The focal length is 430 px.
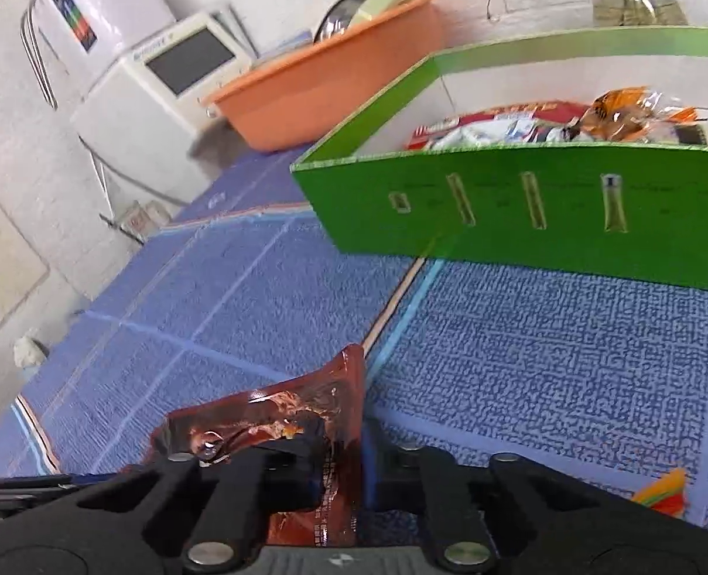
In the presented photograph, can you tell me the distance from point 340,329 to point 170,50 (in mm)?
696

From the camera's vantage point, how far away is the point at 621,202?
14.9cm

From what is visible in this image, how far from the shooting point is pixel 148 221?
0.78m

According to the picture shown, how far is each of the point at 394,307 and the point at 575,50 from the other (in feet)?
0.84

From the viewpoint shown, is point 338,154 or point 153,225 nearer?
point 338,154

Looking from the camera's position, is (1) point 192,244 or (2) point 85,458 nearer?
(2) point 85,458

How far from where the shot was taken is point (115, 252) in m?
1.06

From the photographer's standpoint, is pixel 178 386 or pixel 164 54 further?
pixel 164 54

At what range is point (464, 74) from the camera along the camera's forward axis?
354mm

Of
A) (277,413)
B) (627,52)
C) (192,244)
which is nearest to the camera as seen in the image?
(277,413)

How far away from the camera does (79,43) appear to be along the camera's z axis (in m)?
0.64

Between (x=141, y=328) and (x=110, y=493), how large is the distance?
1.106 ft

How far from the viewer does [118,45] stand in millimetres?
620

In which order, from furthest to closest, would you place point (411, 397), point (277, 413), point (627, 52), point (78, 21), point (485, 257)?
point (78, 21) > point (627, 52) > point (485, 257) > point (411, 397) > point (277, 413)

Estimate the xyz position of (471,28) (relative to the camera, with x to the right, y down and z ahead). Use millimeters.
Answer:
(171, -380, 542)

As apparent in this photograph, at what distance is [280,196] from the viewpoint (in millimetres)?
444

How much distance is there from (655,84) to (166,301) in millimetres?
465

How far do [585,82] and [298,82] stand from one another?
298mm

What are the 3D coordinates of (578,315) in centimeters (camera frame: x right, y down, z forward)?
(9.9, 1.1, 17.4)

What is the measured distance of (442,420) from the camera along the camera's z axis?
0.555 ft

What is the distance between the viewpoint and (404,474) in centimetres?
8.5

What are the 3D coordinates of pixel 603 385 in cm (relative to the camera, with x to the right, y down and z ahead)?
(9.6, 3.6, 14.5)
